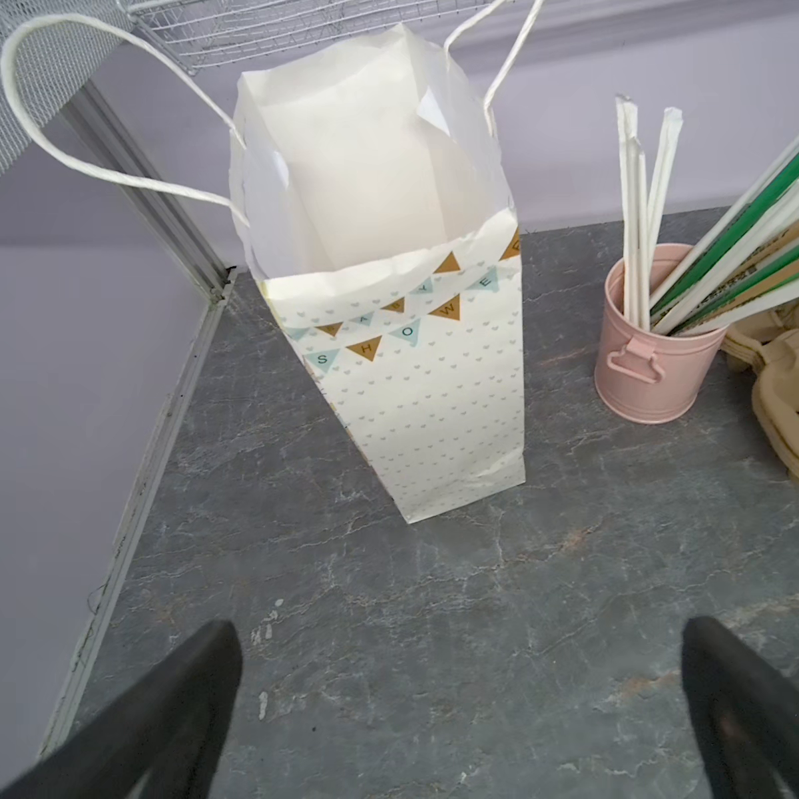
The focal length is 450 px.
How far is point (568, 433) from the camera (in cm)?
41.9
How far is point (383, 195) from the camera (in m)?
0.384
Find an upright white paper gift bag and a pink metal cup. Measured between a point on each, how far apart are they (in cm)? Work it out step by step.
Upright white paper gift bag: pixel (426, 387), depth: about 26.1 cm
Pink metal cup: pixel (657, 360), depth: about 34.0 cm
Difference in the image plane: about 17.1 cm
Depth difference = 34.0 - 26.1 = 7.9 cm
Distance = sqrt(difference in the image plane^2 + depth difference^2) = sqrt(17.1^2 + 7.9^2) = 18.8 cm
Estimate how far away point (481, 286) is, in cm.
21.2
